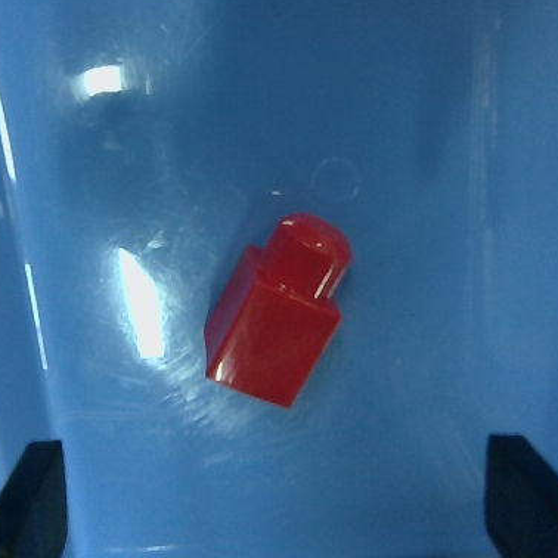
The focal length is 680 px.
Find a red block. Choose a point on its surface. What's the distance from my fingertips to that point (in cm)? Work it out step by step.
Where the fingertips would meet: at (271, 452), depth ≈ 16.0 cm
Red block: at (270, 328), depth ≈ 21.0 cm
Ahead = object depth − fingertip depth = 21.0 − 16.0 = 5.0 cm
Right of the fingertips ≈ 0.4 cm
Down from the fingertips ≈ -2.0 cm
Straight-line distance = √(ahead² + right² + down²) = √(5.0² + 0.4² + (-2.0)²) = 5.4 cm
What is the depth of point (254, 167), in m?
0.225
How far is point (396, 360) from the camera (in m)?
0.251
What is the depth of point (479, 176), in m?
0.229
